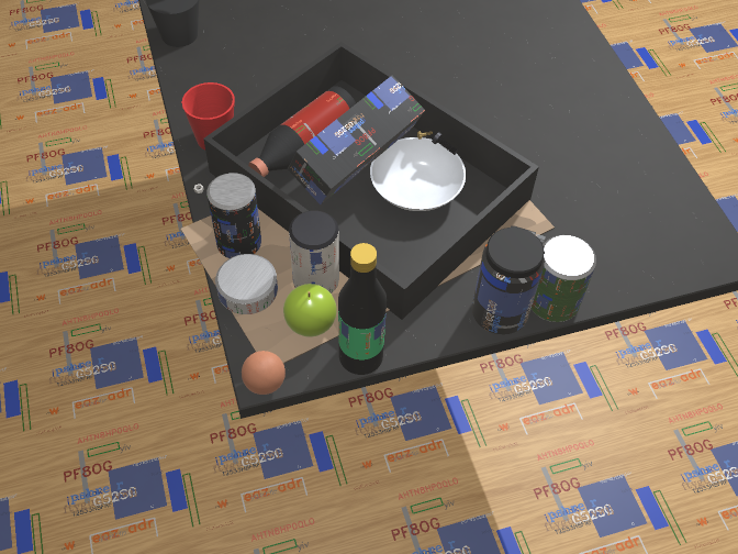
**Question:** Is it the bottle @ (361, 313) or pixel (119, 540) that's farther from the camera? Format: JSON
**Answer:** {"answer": "pixel (119, 540)"}

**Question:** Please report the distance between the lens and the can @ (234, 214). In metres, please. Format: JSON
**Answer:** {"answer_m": 1.23}

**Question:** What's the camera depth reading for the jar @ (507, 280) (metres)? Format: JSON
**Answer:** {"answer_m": 1.15}

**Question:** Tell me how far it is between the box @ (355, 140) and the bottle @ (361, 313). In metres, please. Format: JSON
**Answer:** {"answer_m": 0.33}

